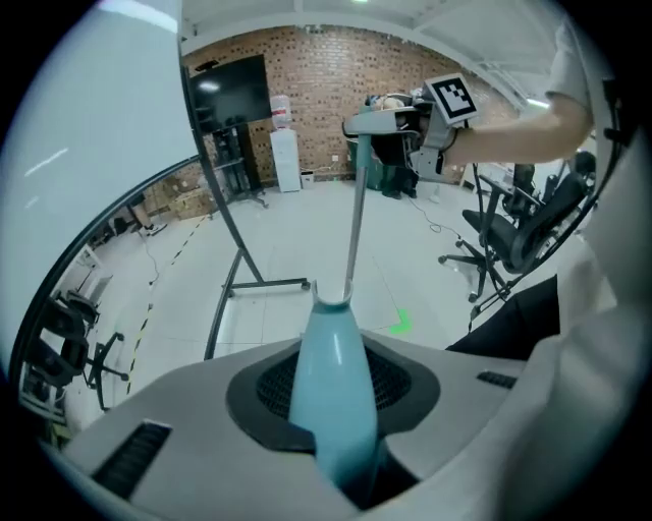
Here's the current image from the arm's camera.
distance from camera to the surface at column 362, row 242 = 1.3 meters
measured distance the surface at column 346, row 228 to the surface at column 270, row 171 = 1.7 meters
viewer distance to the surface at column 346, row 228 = 1.4 meters
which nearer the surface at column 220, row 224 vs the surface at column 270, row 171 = the surface at column 220, row 224
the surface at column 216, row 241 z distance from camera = 1.3 meters
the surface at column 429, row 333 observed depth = 0.7 meters
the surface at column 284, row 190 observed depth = 2.1 meters
